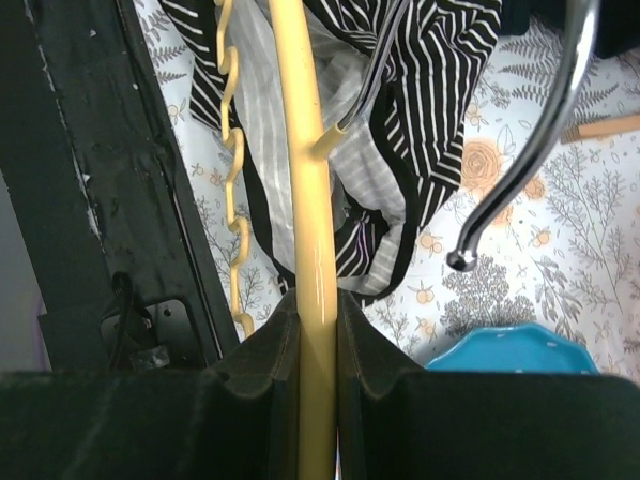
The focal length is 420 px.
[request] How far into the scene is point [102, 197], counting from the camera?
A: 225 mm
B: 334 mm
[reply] B
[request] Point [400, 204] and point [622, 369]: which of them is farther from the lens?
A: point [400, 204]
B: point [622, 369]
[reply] B
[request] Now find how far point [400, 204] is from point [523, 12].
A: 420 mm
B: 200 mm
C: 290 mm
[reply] B
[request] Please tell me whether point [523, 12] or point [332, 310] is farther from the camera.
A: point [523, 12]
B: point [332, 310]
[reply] A
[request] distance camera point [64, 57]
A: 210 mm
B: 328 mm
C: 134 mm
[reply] B
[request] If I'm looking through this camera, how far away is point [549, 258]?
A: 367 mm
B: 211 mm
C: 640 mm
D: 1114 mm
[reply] A
